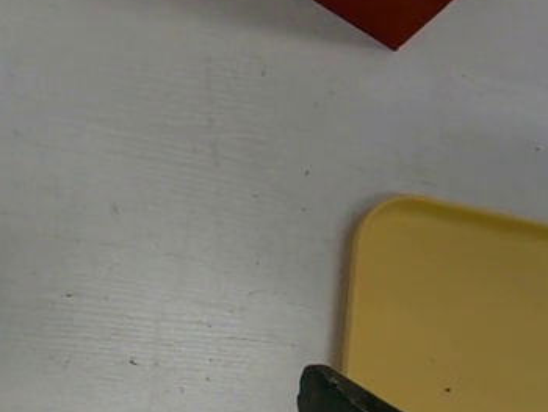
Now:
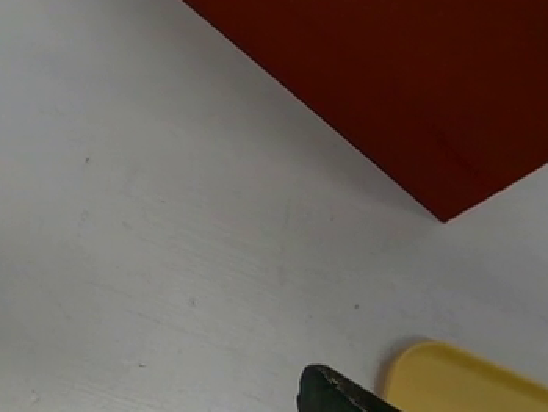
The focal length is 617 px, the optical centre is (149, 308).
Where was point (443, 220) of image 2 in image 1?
[394, 47]
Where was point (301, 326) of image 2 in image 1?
[246, 209]
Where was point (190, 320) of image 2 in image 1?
[115, 230]
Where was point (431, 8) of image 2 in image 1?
out of view
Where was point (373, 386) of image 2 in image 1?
[339, 260]
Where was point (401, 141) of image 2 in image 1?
out of view
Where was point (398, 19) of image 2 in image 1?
out of view
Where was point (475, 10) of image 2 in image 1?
out of view
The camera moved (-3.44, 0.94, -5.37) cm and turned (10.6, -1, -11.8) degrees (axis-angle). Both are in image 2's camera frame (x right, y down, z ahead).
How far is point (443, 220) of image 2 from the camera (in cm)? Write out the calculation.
Match in image 1: (394, 47)
Lens distortion: small
With the camera's turn undone = (394, 47) rotated by (-10.6, 1, 11.8) degrees = (429, 224)
Parallax in x = 429 - 443 = -14 px
Pixels from centre = 429 - 149 = 280 px
Depth = (focal length × move right - pixels from centre × move ahead) / parallax = (617 × (-3.44) - 280 × (-5.37)) / (-14) = (-2122.48 - (-1503.6)) / (-14) = -618.88 / (-14) = 44.2 cm
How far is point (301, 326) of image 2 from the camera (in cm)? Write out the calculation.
Match in image 1: (246, 209)
Lens distortion: small
With the camera's turn undone = (246, 209) rotated by (-10.6, 1, 11.8) degrees = (262, 346)
Parallax in x = 262 - 301 = -39 px
Pixels from centre = 262 - 149 = 113 px
Depth = (focal length × move right - pixels from centre × move ahead) / parallax = (617 × (-3.44) - 113 × (-5.37)) / (-39) = (-2122.48 - (-606.81)) / (-39) = -1515.67 / (-39) = 38.9 cm
